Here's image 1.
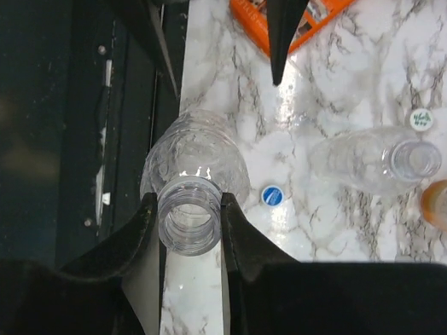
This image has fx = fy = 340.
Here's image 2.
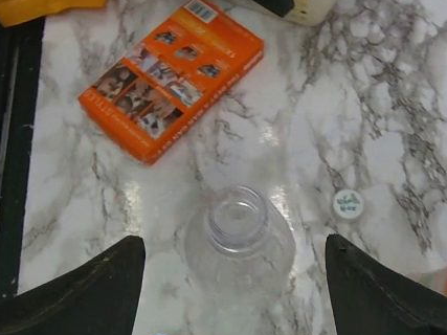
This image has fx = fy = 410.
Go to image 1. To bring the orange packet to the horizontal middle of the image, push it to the left.
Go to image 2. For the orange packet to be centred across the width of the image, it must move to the right.
